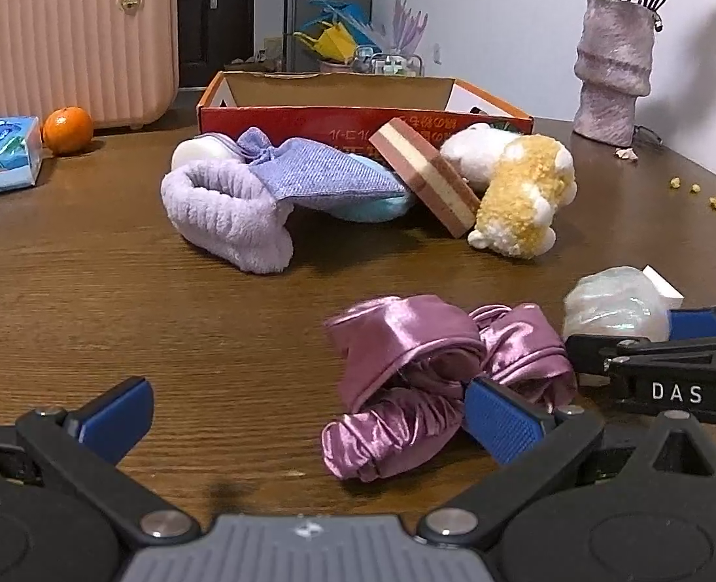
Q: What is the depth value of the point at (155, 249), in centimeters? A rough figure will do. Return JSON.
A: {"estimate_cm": 33}
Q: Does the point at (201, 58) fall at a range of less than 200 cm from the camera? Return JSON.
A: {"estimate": false}
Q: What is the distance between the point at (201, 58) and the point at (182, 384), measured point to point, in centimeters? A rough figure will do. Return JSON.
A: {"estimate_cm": 487}
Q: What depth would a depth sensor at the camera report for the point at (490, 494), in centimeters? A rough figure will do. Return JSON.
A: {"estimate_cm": 7}
